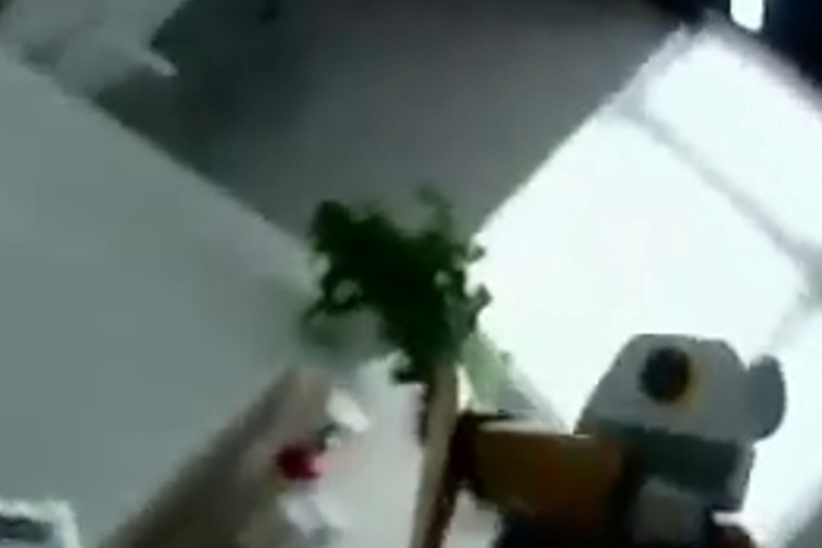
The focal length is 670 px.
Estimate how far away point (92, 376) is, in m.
0.52
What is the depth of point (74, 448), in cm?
42.8
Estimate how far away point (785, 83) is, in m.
2.40
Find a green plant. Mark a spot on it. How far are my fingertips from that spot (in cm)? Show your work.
Where the fingertips would meet: at (348, 538), depth ~ 12.4 cm
Green plant: at (398, 269), depth ~ 114.5 cm
Forward = object depth - fingertip depth = 114.5 - 12.4 = 102.1 cm
Right of the fingertips ~ 6.5 cm
Down from the fingertips ~ -6.9 cm
Total distance = sqrt(forward**2 + right**2 + down**2) = sqrt(102.1**2 + 6.5**2 + (-6.9)**2) = 102.5 cm
